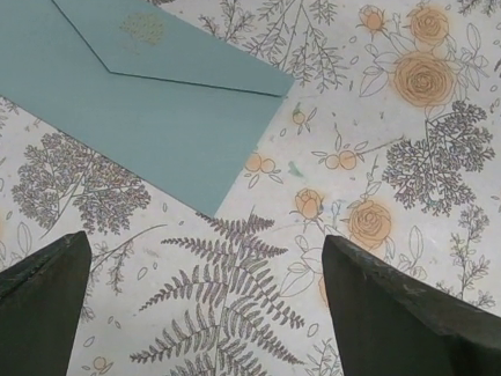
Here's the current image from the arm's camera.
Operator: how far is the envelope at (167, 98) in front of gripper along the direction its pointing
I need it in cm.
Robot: I'd say 17.8 cm.
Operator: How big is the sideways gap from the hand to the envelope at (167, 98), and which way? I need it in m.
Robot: Around 0.026 m to the left.
